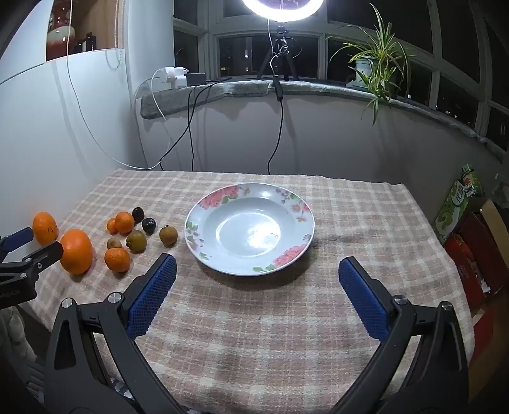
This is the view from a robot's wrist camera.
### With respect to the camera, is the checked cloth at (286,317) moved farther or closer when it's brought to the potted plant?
farther

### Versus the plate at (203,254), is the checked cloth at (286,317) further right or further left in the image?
right

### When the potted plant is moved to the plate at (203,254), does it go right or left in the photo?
left

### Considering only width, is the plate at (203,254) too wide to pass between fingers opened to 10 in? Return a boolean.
false

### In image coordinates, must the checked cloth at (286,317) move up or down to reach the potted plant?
up

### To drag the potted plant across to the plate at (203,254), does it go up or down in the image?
down

